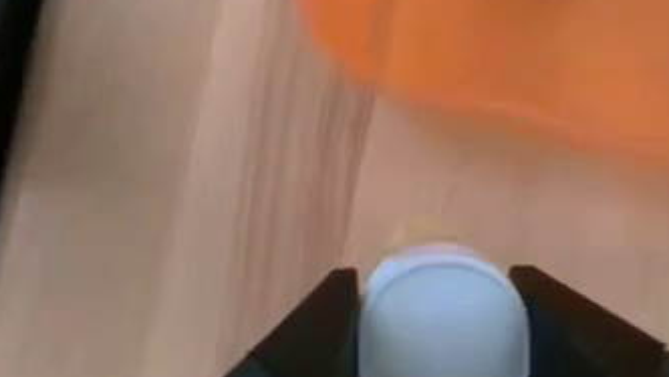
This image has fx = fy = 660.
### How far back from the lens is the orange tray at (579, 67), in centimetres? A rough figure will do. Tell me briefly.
The camera sees the orange tray at (579, 67) at a depth of 17cm.

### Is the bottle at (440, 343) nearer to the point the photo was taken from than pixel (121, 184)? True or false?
true

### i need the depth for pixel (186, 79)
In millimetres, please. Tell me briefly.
The distance from the camera to pixel (186, 79) is 181mm.

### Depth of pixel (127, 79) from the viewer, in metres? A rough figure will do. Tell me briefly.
The distance from the camera to pixel (127, 79) is 0.18m.

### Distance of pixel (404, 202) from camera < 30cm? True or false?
true

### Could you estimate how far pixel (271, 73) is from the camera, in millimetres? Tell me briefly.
The z-distance from the camera to pixel (271, 73) is 179mm.

